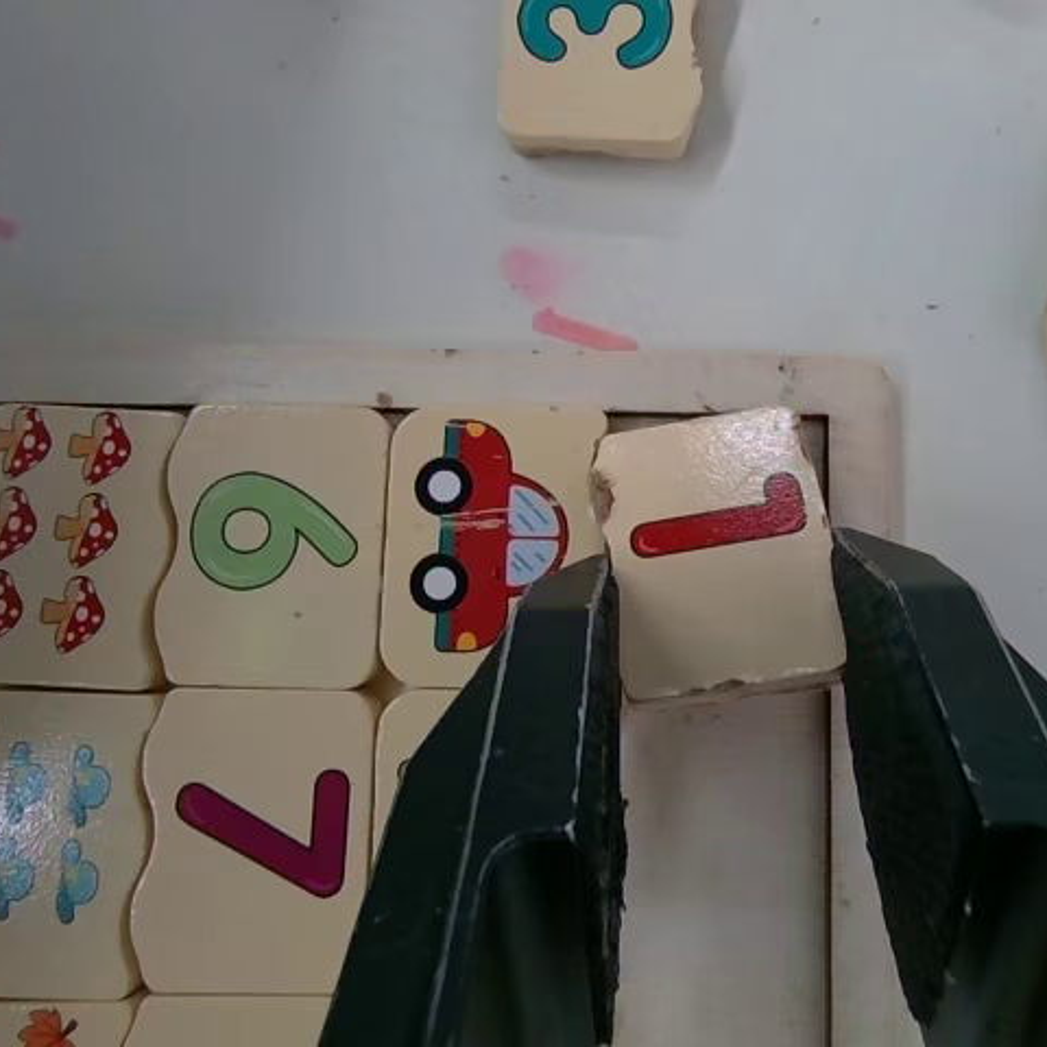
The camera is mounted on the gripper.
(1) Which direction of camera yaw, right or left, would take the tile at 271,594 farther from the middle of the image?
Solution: right
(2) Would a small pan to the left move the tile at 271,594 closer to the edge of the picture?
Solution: no
